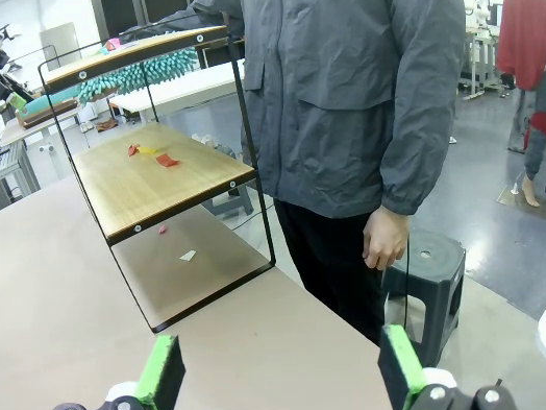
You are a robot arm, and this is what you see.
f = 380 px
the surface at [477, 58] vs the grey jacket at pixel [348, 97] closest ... the grey jacket at pixel [348, 97]
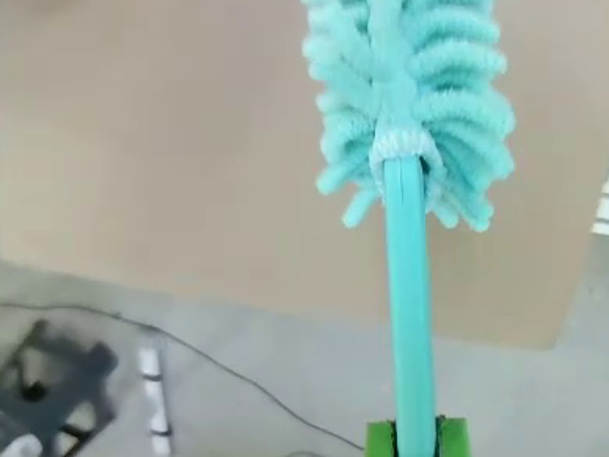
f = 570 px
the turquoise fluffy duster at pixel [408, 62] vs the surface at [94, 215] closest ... the turquoise fluffy duster at pixel [408, 62]
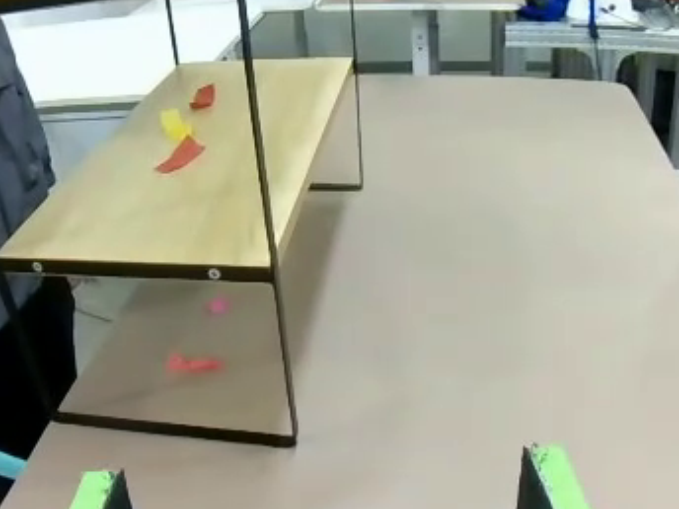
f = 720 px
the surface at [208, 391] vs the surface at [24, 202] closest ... the surface at [208, 391]
